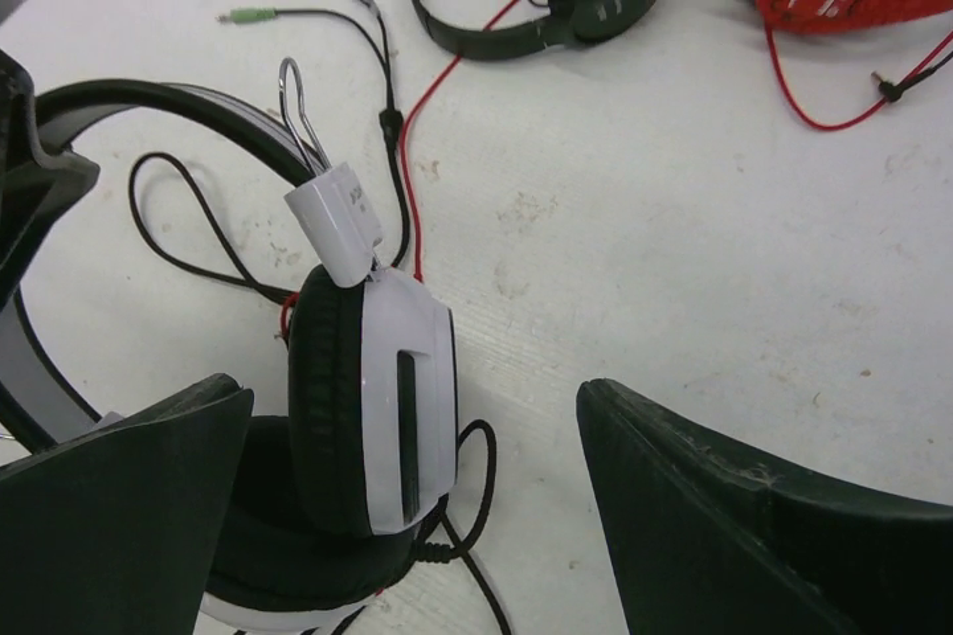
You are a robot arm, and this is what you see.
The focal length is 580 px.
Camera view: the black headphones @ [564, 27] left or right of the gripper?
right
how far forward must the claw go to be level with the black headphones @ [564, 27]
0.277 m
